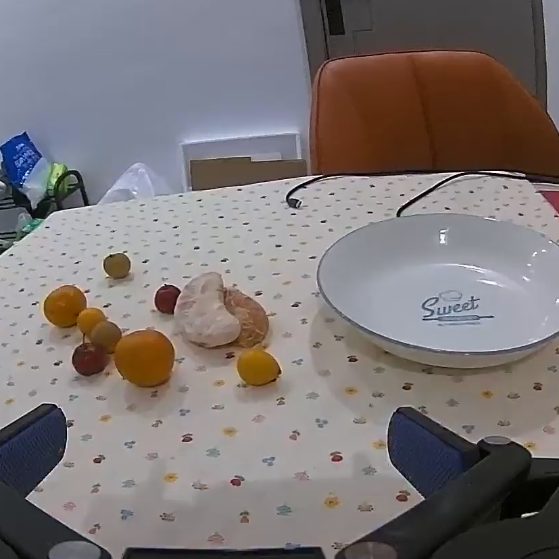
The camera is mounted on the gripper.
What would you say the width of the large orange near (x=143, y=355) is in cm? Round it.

around 4 cm

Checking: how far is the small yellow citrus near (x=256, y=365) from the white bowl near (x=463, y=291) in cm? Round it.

around 19 cm

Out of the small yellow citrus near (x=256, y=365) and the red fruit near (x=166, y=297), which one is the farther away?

the red fruit

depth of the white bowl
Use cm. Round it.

around 38 cm

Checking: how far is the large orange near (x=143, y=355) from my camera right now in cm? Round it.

around 34 cm

